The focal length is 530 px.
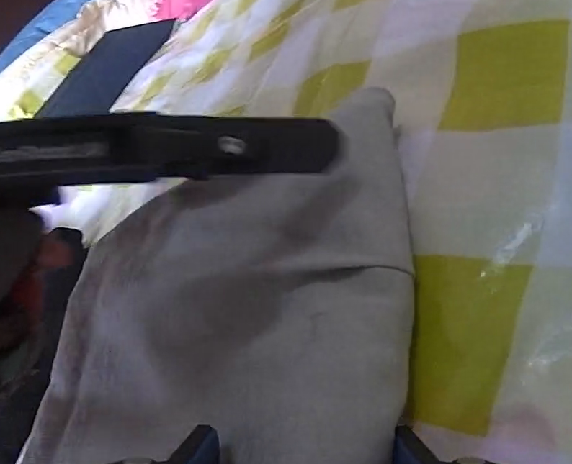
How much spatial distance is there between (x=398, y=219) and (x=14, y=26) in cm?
110.6

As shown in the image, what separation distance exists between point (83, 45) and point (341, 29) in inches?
26.44

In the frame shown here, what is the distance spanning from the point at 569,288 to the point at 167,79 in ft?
1.72

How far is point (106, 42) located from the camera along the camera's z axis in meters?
0.83

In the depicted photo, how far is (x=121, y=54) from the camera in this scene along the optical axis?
2.567 ft

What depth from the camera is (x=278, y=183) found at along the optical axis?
18.9cm

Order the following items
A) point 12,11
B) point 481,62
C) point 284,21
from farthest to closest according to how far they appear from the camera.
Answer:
point 12,11, point 284,21, point 481,62

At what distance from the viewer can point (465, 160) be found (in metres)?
0.19

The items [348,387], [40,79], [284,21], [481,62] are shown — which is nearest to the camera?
[348,387]

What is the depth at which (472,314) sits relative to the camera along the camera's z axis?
0.512 ft

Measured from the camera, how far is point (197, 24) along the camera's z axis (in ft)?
2.14

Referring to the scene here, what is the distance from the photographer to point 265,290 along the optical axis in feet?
0.56

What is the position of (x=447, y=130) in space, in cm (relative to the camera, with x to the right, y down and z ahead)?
(6.3, -4.1, 20.4)

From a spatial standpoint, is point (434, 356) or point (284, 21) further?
point (284, 21)

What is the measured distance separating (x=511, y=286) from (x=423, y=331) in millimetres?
30

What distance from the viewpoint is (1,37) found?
3.160 ft

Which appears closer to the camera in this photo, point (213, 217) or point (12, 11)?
point (213, 217)

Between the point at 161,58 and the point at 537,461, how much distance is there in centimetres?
65.5

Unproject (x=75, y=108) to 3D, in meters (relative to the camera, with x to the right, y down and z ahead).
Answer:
(-0.299, -0.184, 0.718)

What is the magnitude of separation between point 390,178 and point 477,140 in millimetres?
41

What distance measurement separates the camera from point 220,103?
0.40m

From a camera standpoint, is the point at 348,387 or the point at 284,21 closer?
the point at 348,387

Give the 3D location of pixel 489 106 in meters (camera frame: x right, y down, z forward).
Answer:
(0.078, -0.051, 0.197)
